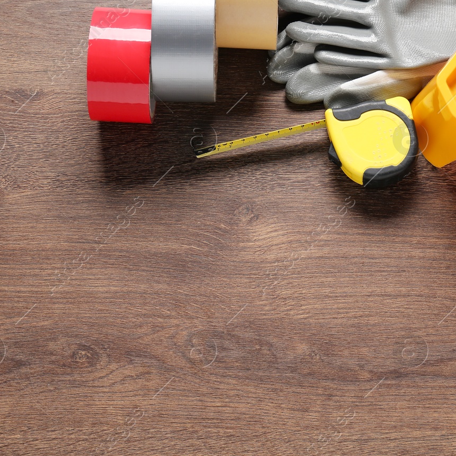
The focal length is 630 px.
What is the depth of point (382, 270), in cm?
51.2
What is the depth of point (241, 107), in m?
0.533
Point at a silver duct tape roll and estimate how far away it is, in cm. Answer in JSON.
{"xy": [183, 35], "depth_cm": 47.6}
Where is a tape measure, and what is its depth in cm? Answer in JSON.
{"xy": [356, 140], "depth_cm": 50.2}
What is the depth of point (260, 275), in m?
0.508
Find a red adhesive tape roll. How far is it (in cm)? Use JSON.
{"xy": [120, 66], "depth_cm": 47.8}
